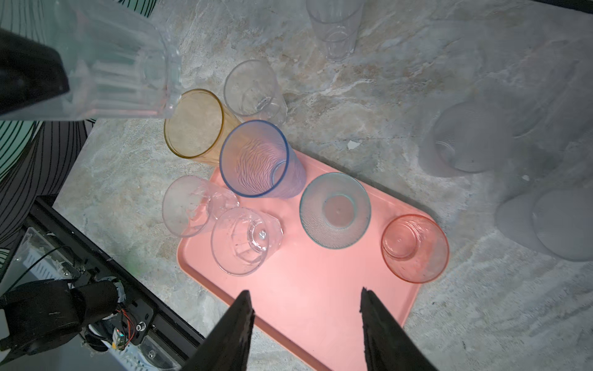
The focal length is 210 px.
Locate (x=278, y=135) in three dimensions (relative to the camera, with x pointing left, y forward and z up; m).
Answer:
(0.025, 0.229, 0.049)

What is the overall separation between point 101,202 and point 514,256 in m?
0.742

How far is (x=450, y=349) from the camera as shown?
0.292 metres

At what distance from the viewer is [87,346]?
0.397 m

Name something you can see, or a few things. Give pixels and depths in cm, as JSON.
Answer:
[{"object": "tray", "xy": [320, 305], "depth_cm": 33.0}]

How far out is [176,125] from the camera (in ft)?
0.871

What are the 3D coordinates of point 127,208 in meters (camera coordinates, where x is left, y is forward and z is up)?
(0.355, 0.425, -0.048)

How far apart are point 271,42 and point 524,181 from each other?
1.558ft

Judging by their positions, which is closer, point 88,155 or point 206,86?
point 206,86

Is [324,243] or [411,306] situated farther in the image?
[411,306]

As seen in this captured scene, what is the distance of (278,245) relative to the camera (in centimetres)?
34.0

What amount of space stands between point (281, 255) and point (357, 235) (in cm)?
16.9

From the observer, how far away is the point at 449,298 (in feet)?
0.986

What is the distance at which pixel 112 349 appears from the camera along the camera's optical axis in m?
0.388

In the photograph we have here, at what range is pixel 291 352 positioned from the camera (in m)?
0.317

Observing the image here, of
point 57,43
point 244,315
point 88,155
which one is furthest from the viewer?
point 88,155

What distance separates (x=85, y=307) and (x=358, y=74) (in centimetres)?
58.4

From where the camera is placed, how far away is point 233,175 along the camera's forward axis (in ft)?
0.777
